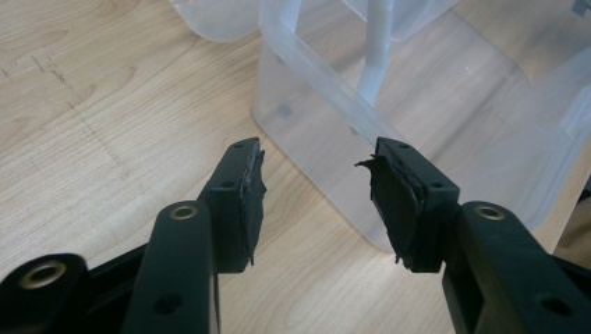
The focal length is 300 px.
- depth of point (378, 85) (centimetres): 15.1
- depth at point (268, 173) (centimetres): 23.5
- closer one (point (445, 235), point (428, 59)): point (445, 235)
- distance camera to point (568, 18) (centimetres): 43.1
- point (325, 32) distance from lens (centimetres): 31.0
- distance from point (378, 85) to point (325, 135) (centimetres): 5.3
- point (325, 135) z-depth (centimetres): 19.4
- dist point (428, 59) to point (268, 173) (centimetres): 22.7
